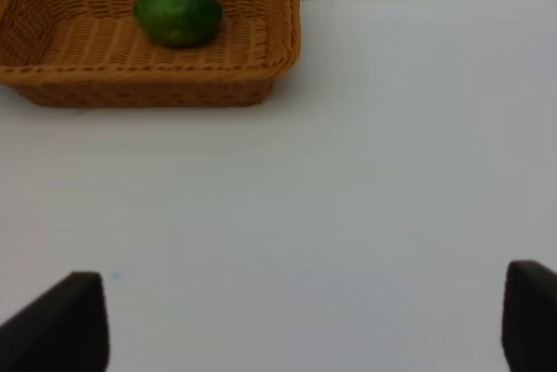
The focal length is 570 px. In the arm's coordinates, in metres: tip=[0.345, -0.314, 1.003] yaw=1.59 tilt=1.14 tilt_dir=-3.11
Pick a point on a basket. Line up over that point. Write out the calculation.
Basket: at (148, 89)
Spot straight below the gripper: below the image
Error right in the image ≈ -0.126 m
Error up in the image ≈ 0.339 m
Image right, in the arm's axes = (cos(yaw), sin(yaw)) = (cos(1.59), sin(1.59)) = (-0.019, 1.000)
Image up, in the arm's axes = (-sin(yaw), cos(yaw)) = (-1.000, -0.019)
Move = error right × image right + error up × image up = -0.126 × (-0.019, 1.000) + 0.339 × (-1.000, -0.019) = (-0.337, -0.132) m
Goal = tip + move = (0.345, -0.314) + (-0.337, -0.132) = (0.008, -0.446) m
Distance to move = √((-0.337)² + (-0.132)²) = 0.362 m
Lined up before the move (within 0.02 m)? 0.362 ≥ 0.02, so no
